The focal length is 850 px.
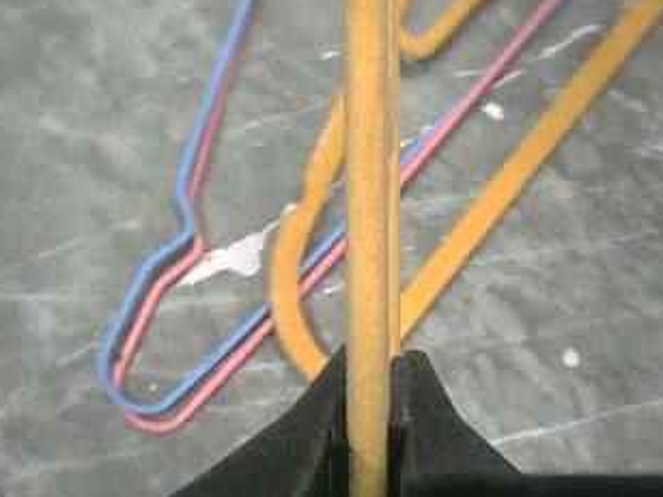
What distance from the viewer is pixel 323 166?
35.8 cm

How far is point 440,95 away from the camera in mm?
366

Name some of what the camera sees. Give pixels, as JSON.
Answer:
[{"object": "yellow hanger", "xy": [369, 74]}]

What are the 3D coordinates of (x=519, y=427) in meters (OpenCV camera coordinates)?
(0.080, 0.076, 0.353)

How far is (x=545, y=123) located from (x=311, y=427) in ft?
0.946

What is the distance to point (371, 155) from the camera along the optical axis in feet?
0.337

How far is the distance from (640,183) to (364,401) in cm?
30.0

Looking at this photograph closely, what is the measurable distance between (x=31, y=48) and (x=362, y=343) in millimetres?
304

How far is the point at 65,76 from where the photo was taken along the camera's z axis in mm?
361

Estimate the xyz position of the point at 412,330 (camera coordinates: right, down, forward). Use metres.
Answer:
(0.034, 0.035, 0.356)

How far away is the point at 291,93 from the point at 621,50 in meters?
0.147

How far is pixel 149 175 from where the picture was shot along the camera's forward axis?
358mm

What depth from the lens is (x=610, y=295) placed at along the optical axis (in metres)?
0.360

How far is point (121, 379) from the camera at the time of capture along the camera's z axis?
0.348m

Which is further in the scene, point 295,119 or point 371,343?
point 295,119

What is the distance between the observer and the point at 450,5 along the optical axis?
0.365 metres

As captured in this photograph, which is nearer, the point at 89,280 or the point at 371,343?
the point at 371,343
